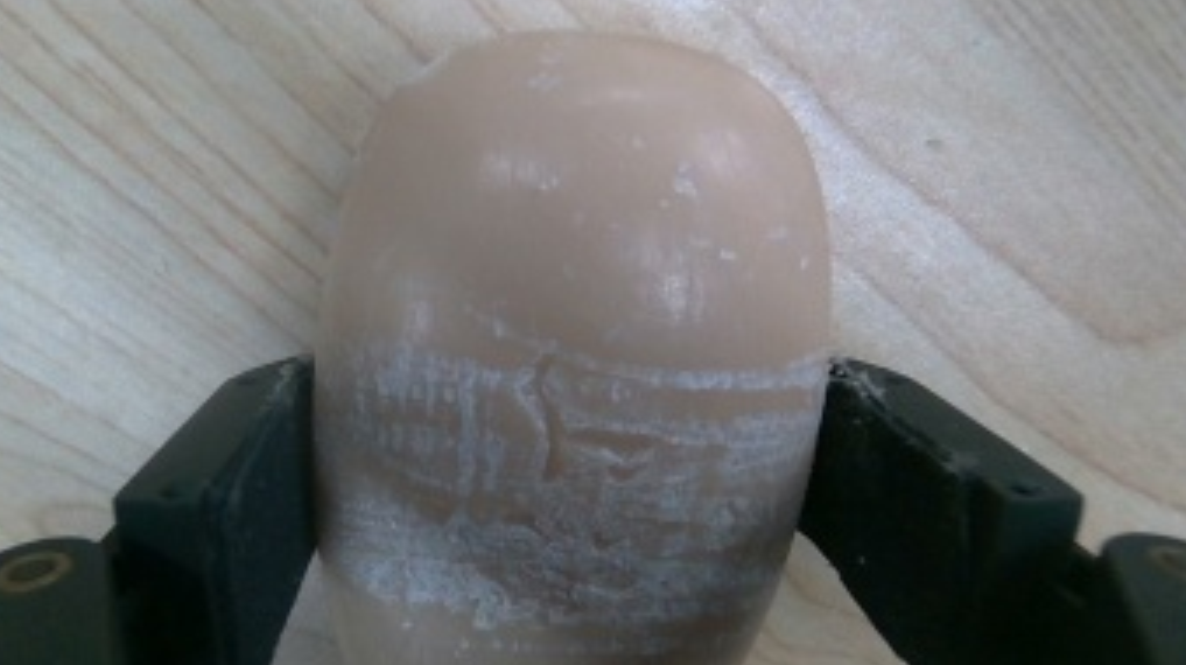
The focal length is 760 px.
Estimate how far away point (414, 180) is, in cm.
7.1
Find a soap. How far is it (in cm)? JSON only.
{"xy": [575, 337], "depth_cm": 6.9}
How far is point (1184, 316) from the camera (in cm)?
10.0
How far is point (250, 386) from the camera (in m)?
0.081
